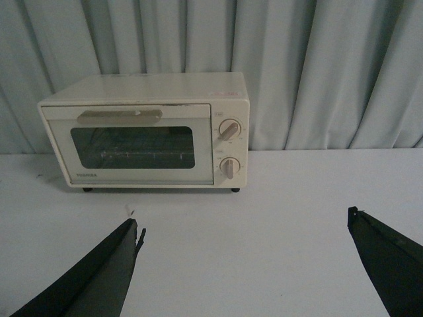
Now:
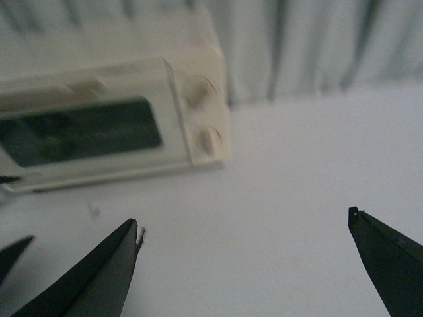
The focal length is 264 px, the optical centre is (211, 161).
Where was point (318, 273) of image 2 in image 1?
out of view
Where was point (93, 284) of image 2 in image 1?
on the gripper
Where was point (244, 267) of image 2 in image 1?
out of view
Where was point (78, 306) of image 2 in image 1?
on the gripper
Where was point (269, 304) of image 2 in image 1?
out of view
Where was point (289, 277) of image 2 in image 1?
out of view
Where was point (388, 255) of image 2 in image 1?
on the gripper
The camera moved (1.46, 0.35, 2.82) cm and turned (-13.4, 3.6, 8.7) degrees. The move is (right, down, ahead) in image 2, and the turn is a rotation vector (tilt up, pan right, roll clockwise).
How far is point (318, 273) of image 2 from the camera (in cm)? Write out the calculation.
Same point in image 1: out of view, so can't triangulate
Depth by eye: about 27.9 cm
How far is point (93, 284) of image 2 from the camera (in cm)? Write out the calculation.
Same point in image 1: it moves with the camera, so can't triangulate
Depth by eye: about 7.0 cm
